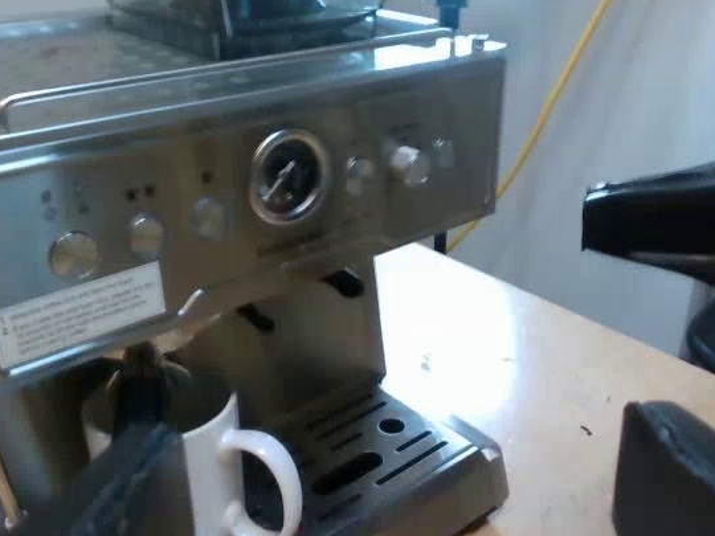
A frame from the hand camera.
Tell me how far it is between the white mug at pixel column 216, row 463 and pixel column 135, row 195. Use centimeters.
Around 16.8 centimeters.
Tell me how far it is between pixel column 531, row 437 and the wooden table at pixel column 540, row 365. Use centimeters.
Around 11.2 centimeters.
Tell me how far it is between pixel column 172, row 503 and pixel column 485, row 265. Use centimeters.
Around 170.1 centimeters.
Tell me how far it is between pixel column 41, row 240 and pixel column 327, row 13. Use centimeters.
Around 21.3 centimeters.
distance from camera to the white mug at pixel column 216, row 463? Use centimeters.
Roughly 42.6 centimeters from the viewpoint.
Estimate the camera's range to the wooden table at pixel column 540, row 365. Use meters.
0.743 meters.
